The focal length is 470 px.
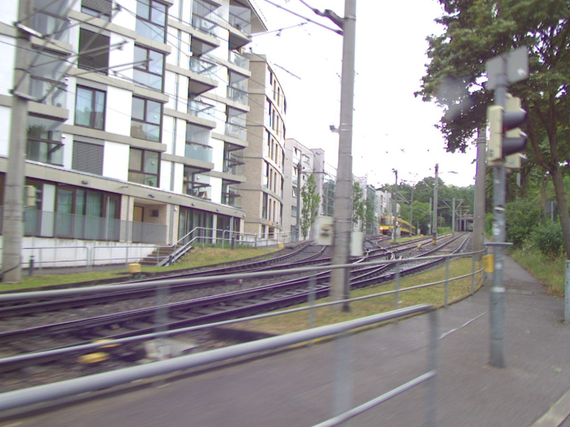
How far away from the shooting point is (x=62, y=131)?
23.1 meters

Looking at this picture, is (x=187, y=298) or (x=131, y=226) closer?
(x=187, y=298)

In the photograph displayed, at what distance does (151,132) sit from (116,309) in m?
19.1

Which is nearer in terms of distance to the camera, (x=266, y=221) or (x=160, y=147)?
(x=160, y=147)

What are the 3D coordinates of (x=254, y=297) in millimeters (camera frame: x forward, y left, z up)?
(11637, 762, -2018)

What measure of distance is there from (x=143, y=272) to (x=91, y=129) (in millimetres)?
10994

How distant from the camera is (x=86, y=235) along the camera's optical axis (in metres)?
19.0

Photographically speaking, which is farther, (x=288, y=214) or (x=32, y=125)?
(x=288, y=214)

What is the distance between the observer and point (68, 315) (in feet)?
29.2

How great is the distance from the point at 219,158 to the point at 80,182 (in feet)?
51.7

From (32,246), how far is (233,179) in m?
21.7

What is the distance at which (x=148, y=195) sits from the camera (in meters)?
25.6

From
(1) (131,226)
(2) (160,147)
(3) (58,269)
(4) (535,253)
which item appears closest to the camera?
(3) (58,269)

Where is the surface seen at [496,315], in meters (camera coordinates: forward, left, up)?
(7.97, -3.47, -1.63)

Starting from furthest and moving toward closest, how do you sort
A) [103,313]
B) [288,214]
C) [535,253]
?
[288,214] > [535,253] > [103,313]

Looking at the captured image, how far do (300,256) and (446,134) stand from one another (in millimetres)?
13758

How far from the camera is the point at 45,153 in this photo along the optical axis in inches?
885

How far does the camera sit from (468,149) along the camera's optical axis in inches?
586

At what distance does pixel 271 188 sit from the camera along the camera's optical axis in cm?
4555

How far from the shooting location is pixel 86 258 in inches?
746

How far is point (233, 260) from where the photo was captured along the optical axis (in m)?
21.7

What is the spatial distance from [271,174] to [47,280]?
34085 mm

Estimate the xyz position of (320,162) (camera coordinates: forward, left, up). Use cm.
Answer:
(7617, -552, 790)
